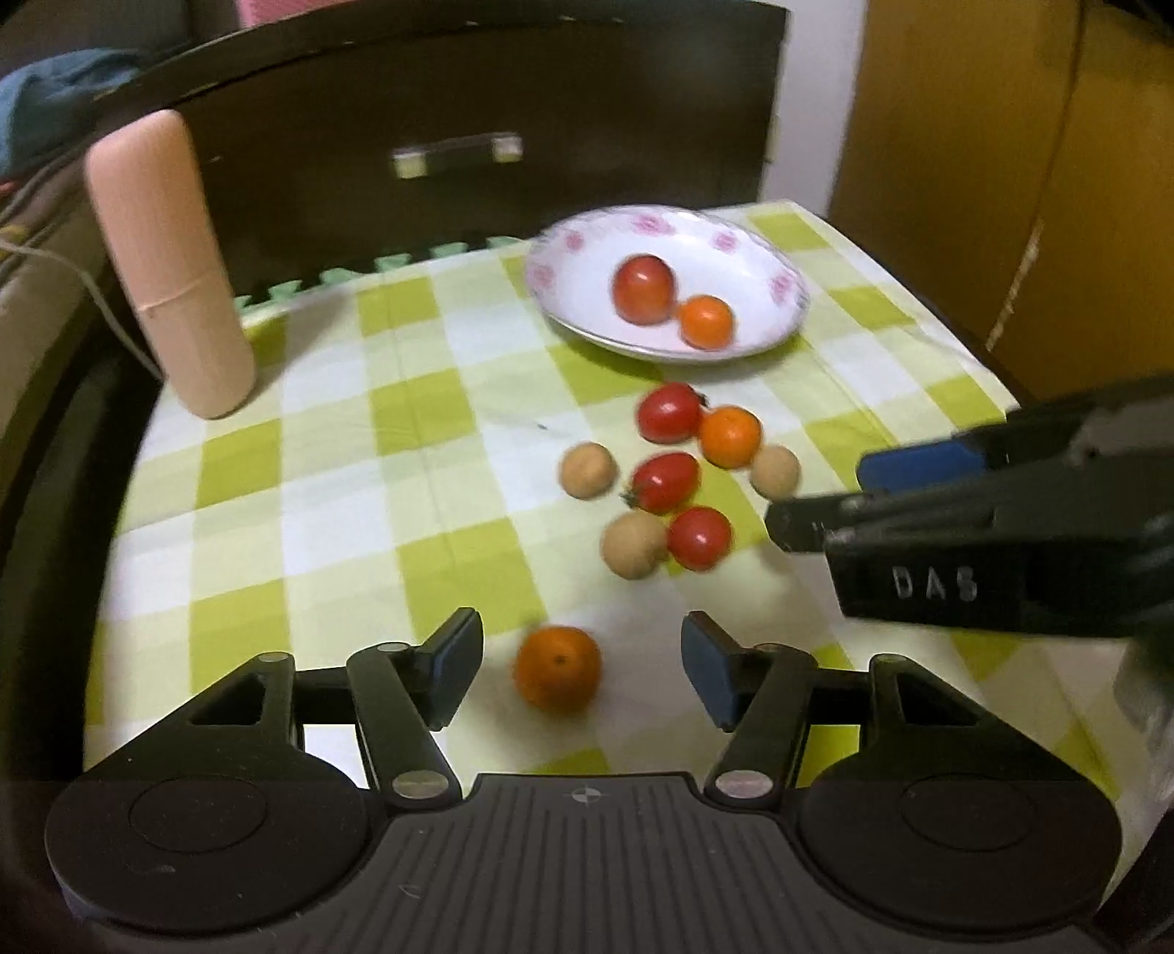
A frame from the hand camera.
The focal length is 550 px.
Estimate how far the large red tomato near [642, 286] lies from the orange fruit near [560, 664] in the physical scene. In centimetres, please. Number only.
22.5
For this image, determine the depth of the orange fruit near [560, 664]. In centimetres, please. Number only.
18.9
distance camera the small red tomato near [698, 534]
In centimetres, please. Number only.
23.0
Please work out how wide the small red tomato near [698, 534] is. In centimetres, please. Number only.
2.8
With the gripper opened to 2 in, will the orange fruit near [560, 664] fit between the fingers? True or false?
True
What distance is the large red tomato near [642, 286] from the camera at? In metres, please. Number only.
0.311
